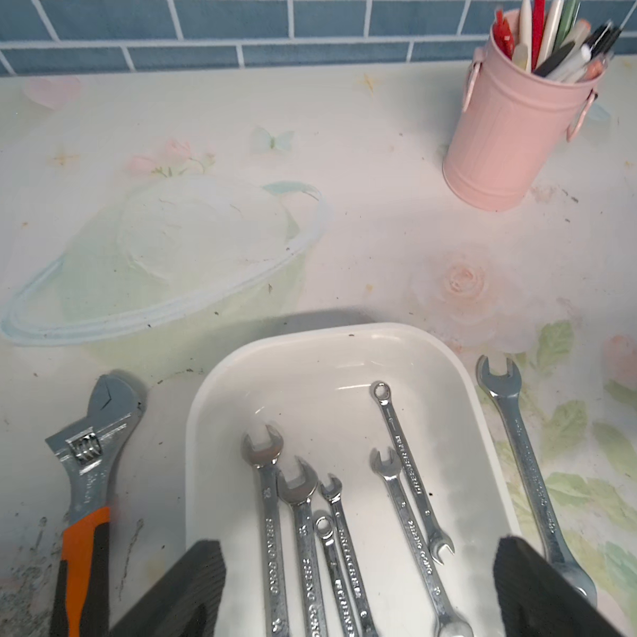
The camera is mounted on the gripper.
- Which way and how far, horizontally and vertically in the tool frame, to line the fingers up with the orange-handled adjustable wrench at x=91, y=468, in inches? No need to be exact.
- 7 inches to the left and 3 inches down.
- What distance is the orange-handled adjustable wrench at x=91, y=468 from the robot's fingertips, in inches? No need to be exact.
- Approximately 8 inches.
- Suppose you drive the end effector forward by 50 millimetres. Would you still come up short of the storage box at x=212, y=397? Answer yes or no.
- Yes.
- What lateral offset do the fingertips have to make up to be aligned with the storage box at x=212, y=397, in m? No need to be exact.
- 0.08 metres to the left.
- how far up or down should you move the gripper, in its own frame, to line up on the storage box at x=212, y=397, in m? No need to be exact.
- 0.03 metres down.
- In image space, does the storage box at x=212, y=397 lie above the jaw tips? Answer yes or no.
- Yes.
